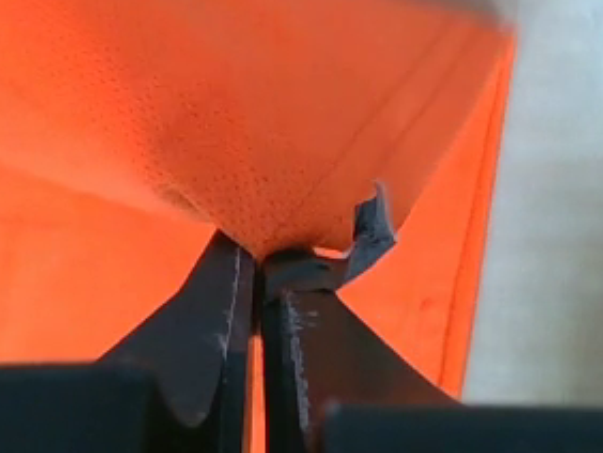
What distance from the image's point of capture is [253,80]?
16.5 cm

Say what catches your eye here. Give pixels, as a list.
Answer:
- orange cloth (20, 127)

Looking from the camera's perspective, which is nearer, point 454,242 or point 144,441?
point 144,441

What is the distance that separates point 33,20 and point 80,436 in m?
0.151

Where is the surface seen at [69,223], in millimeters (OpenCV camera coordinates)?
(-77, -1, 276)

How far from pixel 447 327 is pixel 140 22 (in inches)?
5.83

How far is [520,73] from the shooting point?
23.6 centimetres

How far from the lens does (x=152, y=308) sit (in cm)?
28.5

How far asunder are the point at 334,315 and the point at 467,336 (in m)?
0.176

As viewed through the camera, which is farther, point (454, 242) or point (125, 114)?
point (454, 242)

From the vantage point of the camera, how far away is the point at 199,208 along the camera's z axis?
148 mm

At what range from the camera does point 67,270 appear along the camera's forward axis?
28.3cm

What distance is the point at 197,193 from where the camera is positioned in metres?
0.147

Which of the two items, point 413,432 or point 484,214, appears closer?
point 413,432

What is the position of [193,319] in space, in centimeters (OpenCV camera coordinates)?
(-1.3, 1.1, 10.1)

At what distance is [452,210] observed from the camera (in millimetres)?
253

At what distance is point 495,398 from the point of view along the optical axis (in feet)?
0.115

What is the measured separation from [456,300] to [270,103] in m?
0.128
